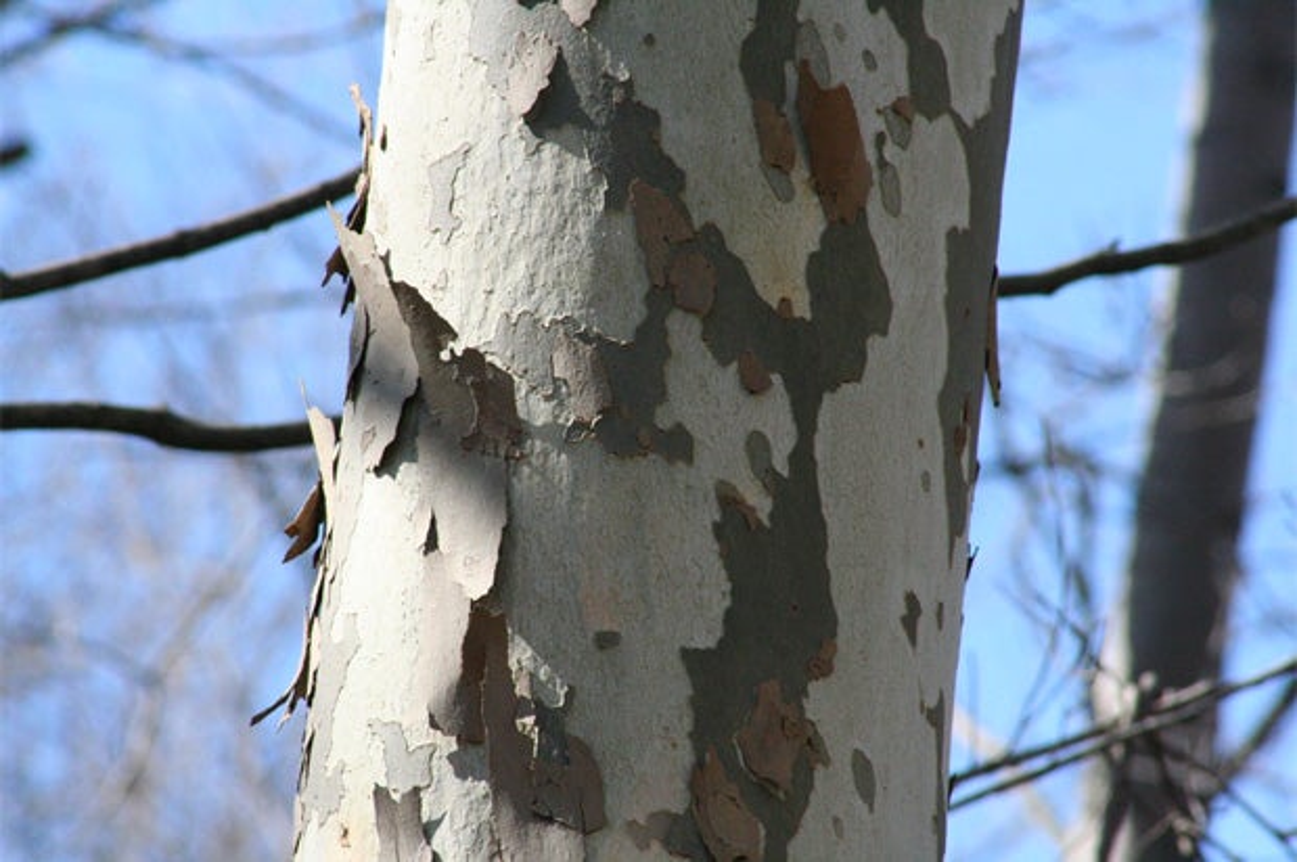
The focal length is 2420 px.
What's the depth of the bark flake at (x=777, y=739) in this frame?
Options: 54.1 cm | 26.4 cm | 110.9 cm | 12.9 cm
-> 110.9 cm
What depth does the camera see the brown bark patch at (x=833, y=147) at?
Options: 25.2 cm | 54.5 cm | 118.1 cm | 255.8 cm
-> 118.1 cm
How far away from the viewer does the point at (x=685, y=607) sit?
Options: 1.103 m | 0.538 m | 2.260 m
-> 1.103 m
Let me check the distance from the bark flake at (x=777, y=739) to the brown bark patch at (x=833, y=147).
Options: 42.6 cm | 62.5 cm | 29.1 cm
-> 29.1 cm
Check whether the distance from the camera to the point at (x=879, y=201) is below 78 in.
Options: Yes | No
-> Yes
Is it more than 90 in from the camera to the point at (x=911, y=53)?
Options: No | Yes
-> No
